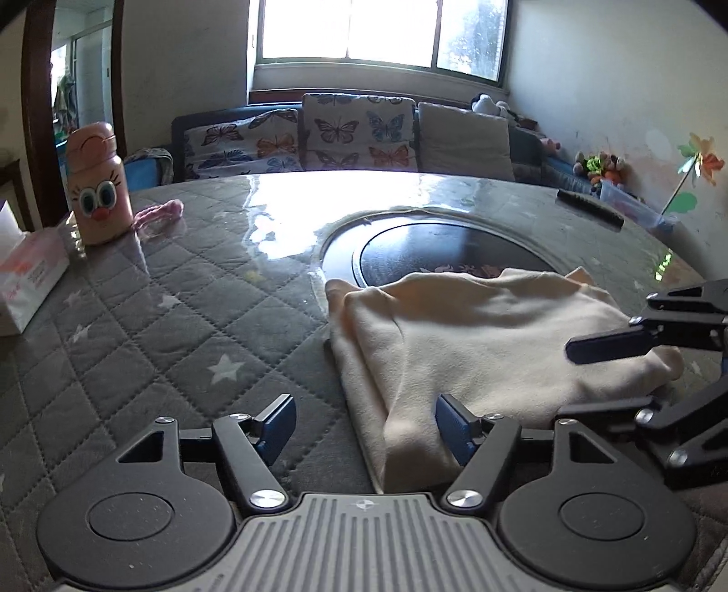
Input: As seen in the photo, which lies farther from the camera: the table seen at [282, 213] or the point at [275, 498]?
Output: the table seen at [282, 213]
Input: How far from the camera would you say the point at [466, 239] is, in cm?
Output: 38.8 centimetres
Input: The point at [177, 163] is how far from the camera, in cm?
Output: 143.3 centimetres
Input: For this image, determine the depth of the point at [260, 234]. In cm, please.
Output: 35.0 centimetres
Input: Which is at less depth: the point at [241, 468] or the point at [355, 148]?
Output: the point at [241, 468]
Input: Between the table seen at [282, 213] and the point at [466, 239], what's the distance, in cm?
Output: 22.8 centimetres
